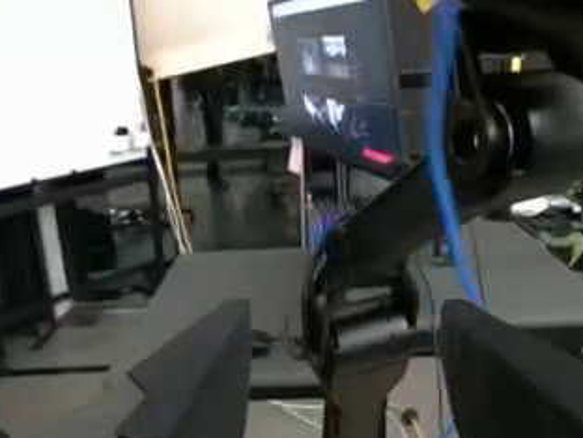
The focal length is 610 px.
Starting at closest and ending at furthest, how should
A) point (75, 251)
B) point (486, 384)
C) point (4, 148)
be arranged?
1. point (486, 384)
2. point (4, 148)
3. point (75, 251)

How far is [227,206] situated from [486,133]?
3395mm

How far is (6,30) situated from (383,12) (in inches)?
88.92

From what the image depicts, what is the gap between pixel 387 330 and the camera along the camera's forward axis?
0.462 metres

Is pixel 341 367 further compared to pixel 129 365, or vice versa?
pixel 129 365

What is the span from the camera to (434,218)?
347 mm

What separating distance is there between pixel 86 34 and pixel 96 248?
1192 millimetres

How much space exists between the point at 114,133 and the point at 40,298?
35.93 inches

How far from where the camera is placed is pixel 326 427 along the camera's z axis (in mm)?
527

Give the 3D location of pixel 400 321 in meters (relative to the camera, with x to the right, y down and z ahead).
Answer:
(0.085, 0.079, 0.466)

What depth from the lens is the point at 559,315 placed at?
0.885 m

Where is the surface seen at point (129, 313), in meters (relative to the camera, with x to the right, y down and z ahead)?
(-0.905, 0.529, 3.381)

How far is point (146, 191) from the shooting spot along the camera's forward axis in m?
3.550

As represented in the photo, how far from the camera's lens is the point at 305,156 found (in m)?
1.386

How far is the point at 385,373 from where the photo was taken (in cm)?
48.4

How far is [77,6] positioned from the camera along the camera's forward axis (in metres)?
2.831

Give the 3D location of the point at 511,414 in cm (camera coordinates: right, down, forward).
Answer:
(2.8, 2.5, 7.8)

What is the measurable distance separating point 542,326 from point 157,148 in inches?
104.73

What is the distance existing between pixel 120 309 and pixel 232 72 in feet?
4.993

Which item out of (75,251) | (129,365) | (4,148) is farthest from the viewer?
(75,251)

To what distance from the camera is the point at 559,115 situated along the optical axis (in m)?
0.259

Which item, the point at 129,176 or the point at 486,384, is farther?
the point at 129,176
